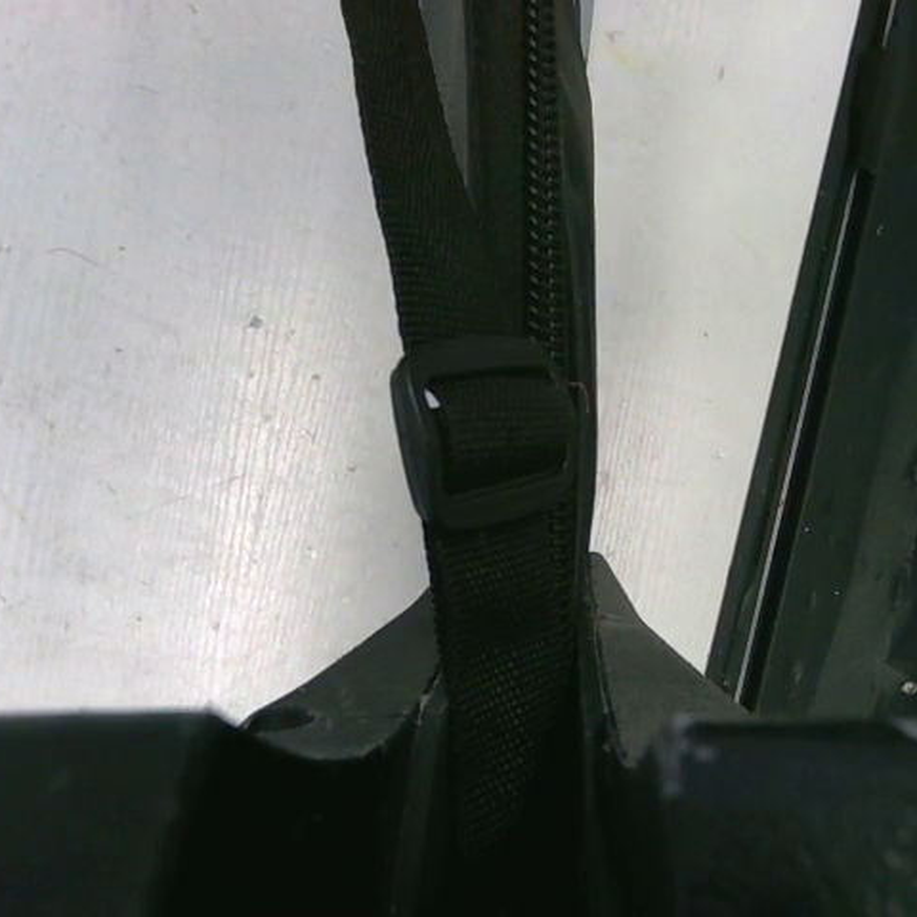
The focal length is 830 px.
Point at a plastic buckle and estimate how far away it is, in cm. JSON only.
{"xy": [461, 358], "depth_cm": 8.5}
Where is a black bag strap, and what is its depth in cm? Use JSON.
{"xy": [484, 402], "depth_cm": 8.5}
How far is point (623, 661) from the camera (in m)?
0.092
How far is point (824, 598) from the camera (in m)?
0.393
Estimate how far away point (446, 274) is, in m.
0.085
